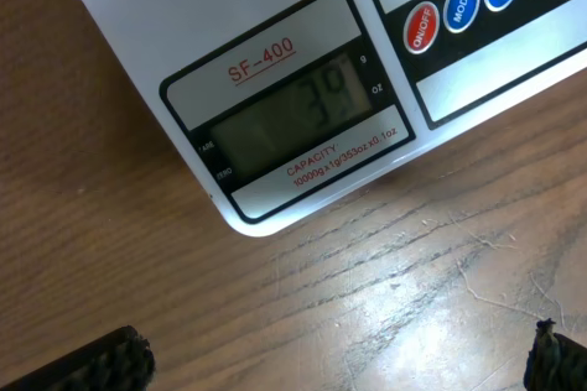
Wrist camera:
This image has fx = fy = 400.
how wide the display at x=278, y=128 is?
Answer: 0.8 inches
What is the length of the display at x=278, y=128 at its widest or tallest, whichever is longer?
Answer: 2.0 inches
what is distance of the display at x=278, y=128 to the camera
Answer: 5.3 inches
